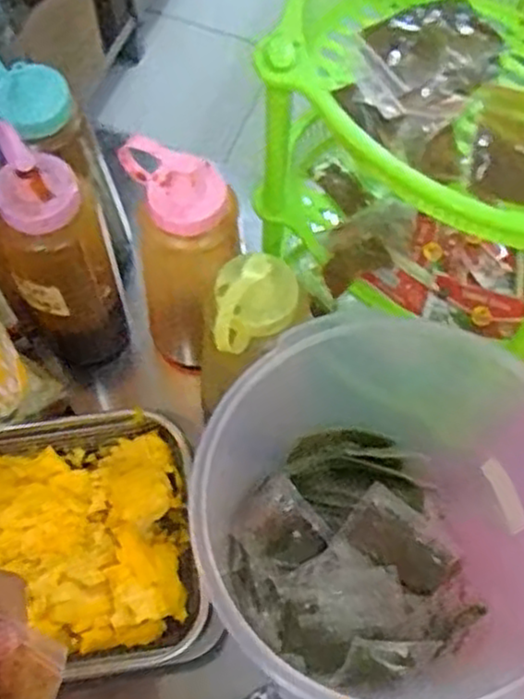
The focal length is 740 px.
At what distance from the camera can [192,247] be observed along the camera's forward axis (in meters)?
0.57

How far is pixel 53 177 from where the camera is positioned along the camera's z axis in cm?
54.6

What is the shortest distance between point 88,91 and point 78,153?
4.477ft

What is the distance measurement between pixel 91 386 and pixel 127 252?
0.14 meters

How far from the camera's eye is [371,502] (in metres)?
0.61

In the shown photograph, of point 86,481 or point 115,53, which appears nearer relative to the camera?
point 86,481

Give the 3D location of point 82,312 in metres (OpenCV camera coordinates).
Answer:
(-0.153, -0.030, 0.637)

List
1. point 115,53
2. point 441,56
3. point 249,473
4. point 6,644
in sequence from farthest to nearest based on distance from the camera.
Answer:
point 115,53
point 249,473
point 441,56
point 6,644

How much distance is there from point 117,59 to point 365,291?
154.2 centimetres

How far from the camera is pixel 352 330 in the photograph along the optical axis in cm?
48.9

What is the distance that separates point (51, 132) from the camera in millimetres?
597

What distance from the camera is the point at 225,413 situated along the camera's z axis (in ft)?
1.52

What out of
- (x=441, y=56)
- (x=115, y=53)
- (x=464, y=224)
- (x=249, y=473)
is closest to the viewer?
(x=464, y=224)

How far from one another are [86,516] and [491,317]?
36.3 cm

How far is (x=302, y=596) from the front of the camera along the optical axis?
0.59 m

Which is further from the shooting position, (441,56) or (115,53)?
(115,53)

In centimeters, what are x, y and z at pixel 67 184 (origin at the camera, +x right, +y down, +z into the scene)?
(-14.0, -11.7, 55.0)

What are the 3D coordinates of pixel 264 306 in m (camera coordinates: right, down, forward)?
(0.002, -0.028, 0.505)

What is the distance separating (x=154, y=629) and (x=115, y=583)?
49mm

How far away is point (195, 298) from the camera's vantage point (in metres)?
0.64

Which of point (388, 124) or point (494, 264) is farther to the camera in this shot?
point (494, 264)

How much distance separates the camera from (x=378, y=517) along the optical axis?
61.5cm

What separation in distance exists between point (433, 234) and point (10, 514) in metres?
0.41
